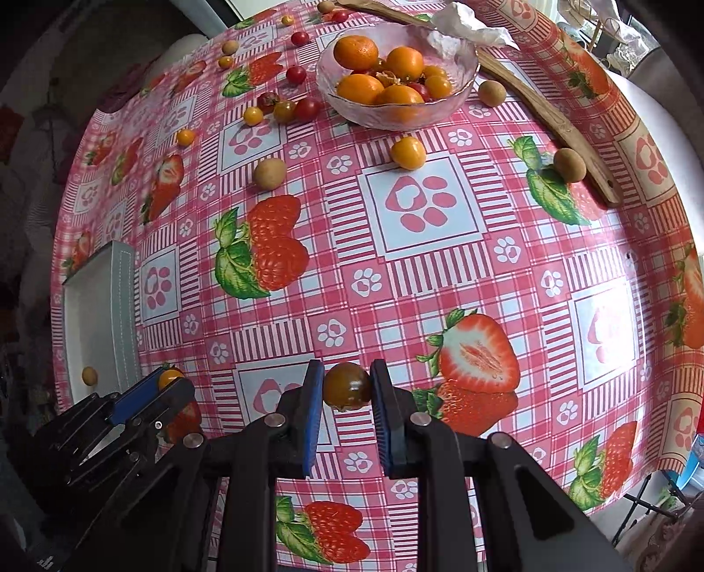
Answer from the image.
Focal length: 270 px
<question>Check which of point column 436, row 396 and point column 128, row 225 is farther from the camera.</question>
<answer>point column 128, row 225</answer>
<question>Check which of point column 258, row 121 and point column 329, row 499 is farther from the camera.</question>
<answer>point column 258, row 121</answer>
<question>Check which of point column 419, row 250 and point column 126, row 320 is farther from the camera.</question>
<answer>point column 126, row 320</answer>
<question>Under 16 cm from the camera, point column 241, row 175? (yes/no)</question>
<answer>no</answer>
